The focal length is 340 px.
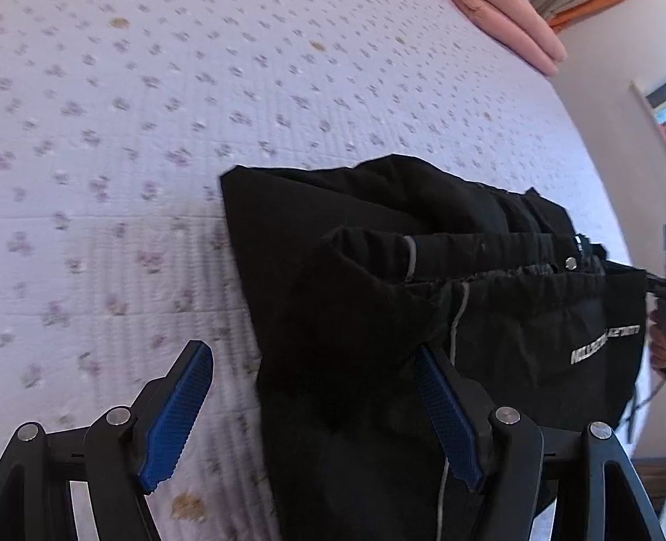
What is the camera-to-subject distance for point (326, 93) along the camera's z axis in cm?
34.2

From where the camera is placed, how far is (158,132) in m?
0.23

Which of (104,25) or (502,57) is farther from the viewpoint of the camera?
(502,57)

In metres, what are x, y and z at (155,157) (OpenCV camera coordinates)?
(-0.134, -0.084, 0.225)

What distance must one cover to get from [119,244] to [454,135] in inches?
17.68

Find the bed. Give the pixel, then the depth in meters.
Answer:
(155,96), 0.238 meters

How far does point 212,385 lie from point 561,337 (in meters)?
0.24

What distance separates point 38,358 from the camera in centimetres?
14.7

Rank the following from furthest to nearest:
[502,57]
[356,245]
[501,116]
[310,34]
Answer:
[502,57] → [501,116] → [310,34] → [356,245]

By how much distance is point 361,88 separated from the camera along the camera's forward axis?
378 millimetres

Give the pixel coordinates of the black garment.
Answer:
[435, 296]

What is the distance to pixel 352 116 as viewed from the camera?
1.147 feet

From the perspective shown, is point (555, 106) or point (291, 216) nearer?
point (291, 216)

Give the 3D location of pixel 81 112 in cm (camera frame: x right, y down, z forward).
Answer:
(-20.1, -12.4, 19.8)

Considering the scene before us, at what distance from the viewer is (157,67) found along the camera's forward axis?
0.804 feet

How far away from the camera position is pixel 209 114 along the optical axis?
26.0 centimetres

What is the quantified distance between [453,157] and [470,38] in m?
0.61

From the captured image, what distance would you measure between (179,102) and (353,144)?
0.579 feet

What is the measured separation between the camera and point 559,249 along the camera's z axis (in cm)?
24.3
